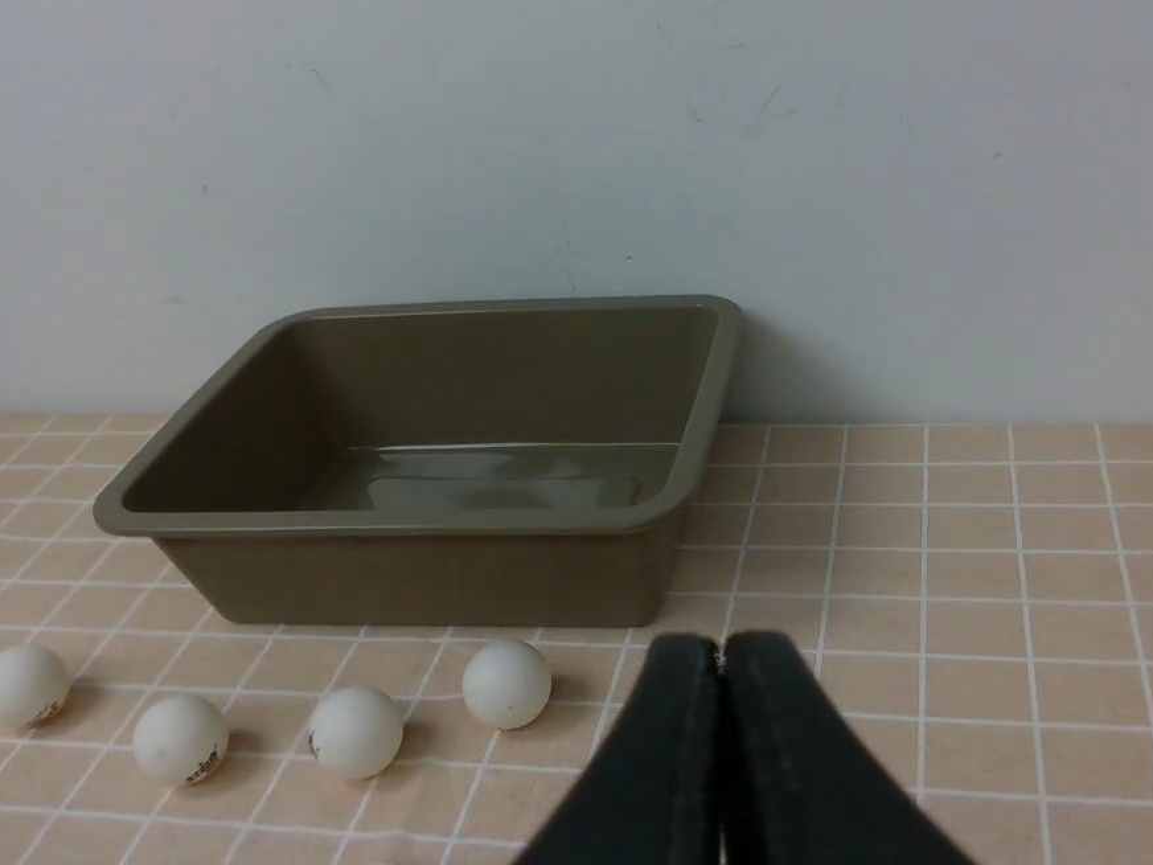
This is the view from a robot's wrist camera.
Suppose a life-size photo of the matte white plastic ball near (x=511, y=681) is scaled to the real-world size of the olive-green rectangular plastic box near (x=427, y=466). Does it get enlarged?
Yes

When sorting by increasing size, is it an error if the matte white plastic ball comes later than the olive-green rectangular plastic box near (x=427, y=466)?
Yes

